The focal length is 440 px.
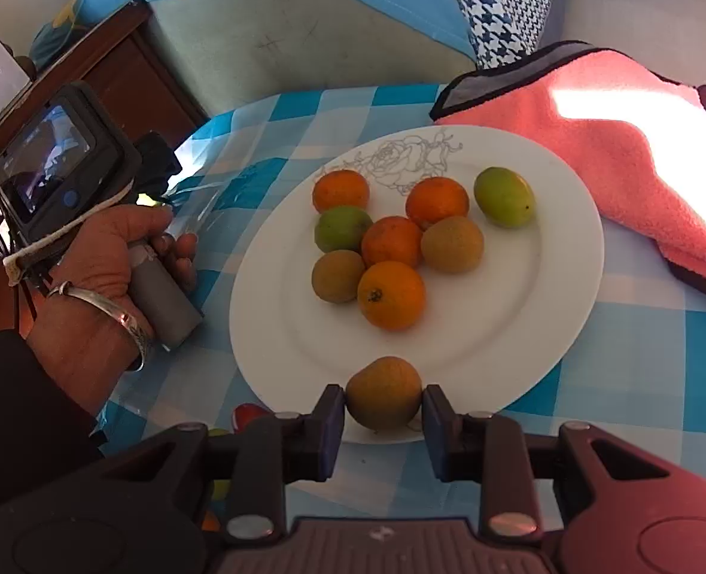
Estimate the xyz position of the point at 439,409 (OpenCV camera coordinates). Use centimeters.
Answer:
(2.2, 3.2, 11.1)

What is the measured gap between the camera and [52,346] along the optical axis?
0.644 feet

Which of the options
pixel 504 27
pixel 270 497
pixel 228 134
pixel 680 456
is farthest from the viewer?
pixel 228 134

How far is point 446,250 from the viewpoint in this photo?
204 millimetres

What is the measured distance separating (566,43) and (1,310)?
1.647ft

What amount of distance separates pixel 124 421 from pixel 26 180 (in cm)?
17.0

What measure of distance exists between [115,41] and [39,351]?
330 mm

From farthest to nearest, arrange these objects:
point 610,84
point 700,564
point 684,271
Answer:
point 610,84 > point 684,271 > point 700,564

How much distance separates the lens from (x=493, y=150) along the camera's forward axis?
24.8 centimetres

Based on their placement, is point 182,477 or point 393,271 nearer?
point 182,477

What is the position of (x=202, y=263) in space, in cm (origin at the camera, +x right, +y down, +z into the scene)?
(-11.3, -1.8, 32.0)

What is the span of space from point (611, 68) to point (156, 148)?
313 mm

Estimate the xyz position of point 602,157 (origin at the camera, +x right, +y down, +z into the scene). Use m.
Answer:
(0.134, -0.071, 0.206)

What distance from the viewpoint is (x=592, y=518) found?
5.2 centimetres

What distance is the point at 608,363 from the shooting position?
0.543ft

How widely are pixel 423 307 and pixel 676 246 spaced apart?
12.6 centimetres

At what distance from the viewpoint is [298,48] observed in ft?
1.199

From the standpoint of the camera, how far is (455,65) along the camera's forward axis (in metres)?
0.336

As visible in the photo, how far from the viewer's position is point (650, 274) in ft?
0.580

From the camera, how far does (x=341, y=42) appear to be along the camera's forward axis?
344 mm

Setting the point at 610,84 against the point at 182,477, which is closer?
the point at 182,477

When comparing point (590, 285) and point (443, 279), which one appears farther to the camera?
point (443, 279)

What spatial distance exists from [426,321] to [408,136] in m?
0.140
